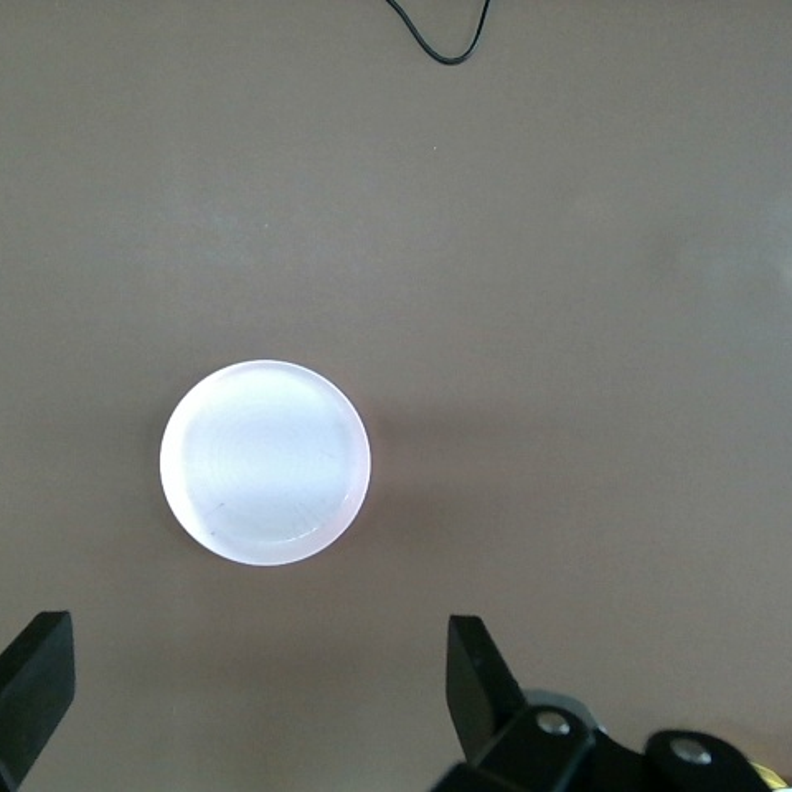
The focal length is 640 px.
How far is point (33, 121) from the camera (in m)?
0.538
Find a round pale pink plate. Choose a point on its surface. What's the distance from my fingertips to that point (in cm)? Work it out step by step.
Where the fingertips would meet: at (267, 631), depth ≈ 16.4 cm
Round pale pink plate: at (264, 462), depth ≈ 57.3 cm
Forward = object depth - fingertip depth = 57.3 - 16.4 = 40.9 cm
Right of the fingertips ≈ -2.9 cm
Down from the fingertips ≈ -0.2 cm
Straight-line distance = √(forward² + right² + down²) = √(40.9² + (-2.9)² + (-0.2)²) = 41.0 cm
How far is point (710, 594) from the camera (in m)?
0.602
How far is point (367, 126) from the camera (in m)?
0.545
